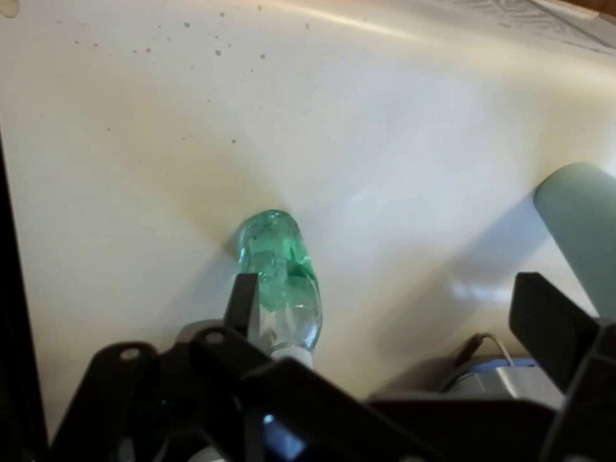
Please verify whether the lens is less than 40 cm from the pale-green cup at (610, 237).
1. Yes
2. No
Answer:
1.
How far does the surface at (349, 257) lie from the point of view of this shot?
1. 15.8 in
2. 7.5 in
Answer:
1.
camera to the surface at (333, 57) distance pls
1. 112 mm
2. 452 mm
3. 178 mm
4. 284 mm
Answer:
4.
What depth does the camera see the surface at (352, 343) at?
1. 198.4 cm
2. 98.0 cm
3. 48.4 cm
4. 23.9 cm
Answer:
3.
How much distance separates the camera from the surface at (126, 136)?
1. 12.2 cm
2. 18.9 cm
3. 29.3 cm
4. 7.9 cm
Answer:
3.
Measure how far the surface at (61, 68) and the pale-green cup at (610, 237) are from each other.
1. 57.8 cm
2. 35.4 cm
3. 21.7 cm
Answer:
2.
